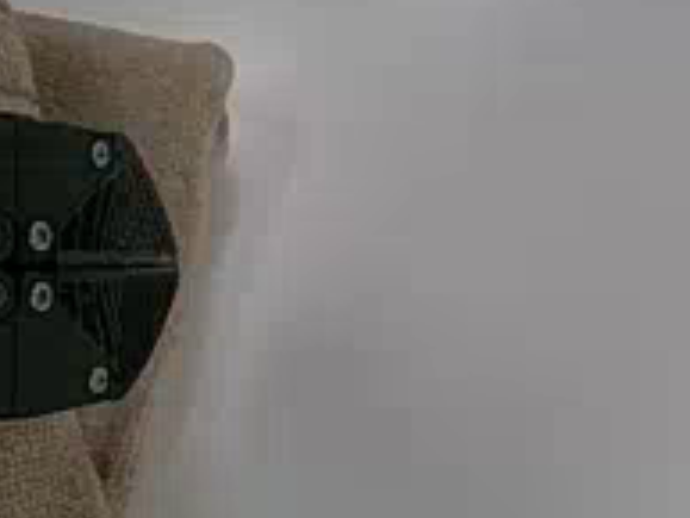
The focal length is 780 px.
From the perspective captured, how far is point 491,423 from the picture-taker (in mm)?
259

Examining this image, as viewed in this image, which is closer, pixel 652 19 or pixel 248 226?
pixel 248 226

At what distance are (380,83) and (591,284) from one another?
0.407 ft

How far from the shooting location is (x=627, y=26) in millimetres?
390

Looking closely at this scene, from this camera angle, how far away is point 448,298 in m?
0.28

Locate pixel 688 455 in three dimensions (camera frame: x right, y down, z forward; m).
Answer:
(0.122, 0.070, 0.263)

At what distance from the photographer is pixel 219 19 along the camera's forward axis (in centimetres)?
33.9

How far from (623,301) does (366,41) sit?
16.0cm

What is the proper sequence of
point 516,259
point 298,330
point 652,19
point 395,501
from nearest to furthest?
point 395,501
point 298,330
point 516,259
point 652,19

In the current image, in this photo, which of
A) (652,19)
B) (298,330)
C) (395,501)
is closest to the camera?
(395,501)

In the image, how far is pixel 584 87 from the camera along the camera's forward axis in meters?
0.36

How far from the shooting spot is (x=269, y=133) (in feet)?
1.02

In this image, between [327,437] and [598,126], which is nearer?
[327,437]

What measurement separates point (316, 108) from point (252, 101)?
0.03 metres

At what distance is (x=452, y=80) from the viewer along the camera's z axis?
34.4 centimetres

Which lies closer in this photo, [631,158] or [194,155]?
[194,155]

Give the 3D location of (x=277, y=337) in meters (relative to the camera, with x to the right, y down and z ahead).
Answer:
(-0.022, 0.026, 0.264)

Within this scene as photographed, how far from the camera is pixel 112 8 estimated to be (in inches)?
13.08

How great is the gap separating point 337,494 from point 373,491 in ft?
0.04

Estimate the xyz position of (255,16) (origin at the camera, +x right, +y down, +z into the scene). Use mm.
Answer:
(-38, -106, 345)

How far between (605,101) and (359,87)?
0.12 metres

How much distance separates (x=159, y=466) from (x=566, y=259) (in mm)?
168

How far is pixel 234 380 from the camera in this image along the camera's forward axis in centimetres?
25.3
